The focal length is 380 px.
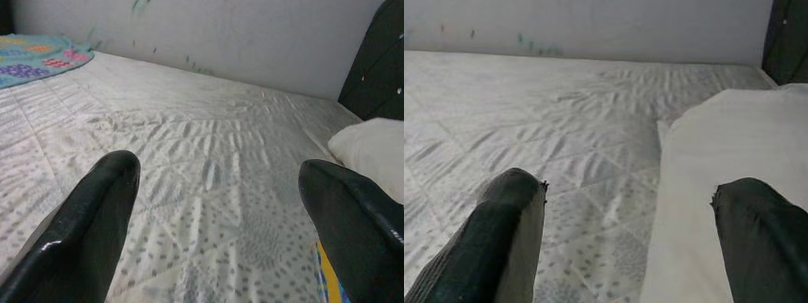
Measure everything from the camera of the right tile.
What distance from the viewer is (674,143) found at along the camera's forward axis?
0.487 m

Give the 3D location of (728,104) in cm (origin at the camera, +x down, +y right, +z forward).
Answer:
(-6.0, 15.7, 49.2)

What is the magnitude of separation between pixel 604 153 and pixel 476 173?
215mm

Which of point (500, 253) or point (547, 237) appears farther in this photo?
point (547, 237)

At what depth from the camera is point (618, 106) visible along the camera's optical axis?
88.7 centimetres

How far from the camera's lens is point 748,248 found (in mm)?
81

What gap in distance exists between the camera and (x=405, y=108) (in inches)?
33.39

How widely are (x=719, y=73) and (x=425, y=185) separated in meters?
0.904

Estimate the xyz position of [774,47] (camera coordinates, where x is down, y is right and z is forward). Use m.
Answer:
(-0.297, 0.481, 1.111)

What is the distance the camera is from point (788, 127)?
1.128ft

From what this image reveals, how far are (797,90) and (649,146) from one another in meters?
0.280

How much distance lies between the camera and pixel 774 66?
42.57 inches

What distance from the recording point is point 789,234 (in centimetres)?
6.9

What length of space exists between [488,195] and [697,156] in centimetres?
31.6

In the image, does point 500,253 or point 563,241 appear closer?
point 500,253

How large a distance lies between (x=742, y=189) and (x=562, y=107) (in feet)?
2.618

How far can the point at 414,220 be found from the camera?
1.527 ft

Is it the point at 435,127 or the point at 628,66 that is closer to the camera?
the point at 435,127

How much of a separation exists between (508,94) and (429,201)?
48.4cm

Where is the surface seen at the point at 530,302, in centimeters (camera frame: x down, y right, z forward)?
(3.7, -1.8, 8.9)

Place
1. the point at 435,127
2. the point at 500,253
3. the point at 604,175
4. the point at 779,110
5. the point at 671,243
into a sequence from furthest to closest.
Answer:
1. the point at 435,127
2. the point at 604,175
3. the point at 779,110
4. the point at 671,243
5. the point at 500,253

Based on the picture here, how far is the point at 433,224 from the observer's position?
45.8 centimetres

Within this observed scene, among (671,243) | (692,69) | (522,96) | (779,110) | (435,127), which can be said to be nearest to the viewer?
(671,243)
